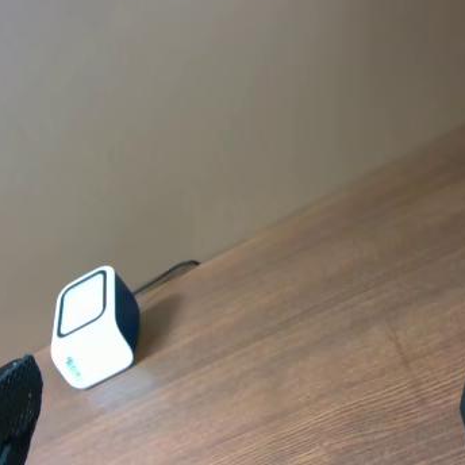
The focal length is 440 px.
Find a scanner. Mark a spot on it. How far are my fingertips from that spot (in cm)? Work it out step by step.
Where the fingertips would meet: pixel (250, 381), depth: about 9.5 cm
Scanner: pixel (95, 329), depth: about 49.1 cm
Forward = object depth - fingertip depth = 49.1 - 9.5 = 39.6 cm
Right of the fingertips: about -17.5 cm
Down from the fingertips: about 8.8 cm
Straight-line distance = sqrt(forward^2 + right^2 + down^2) = sqrt(39.6^2 + (-17.5)^2 + 8.8^2) = 44.2 cm
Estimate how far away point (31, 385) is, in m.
0.09
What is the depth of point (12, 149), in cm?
56.4
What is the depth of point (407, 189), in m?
0.53
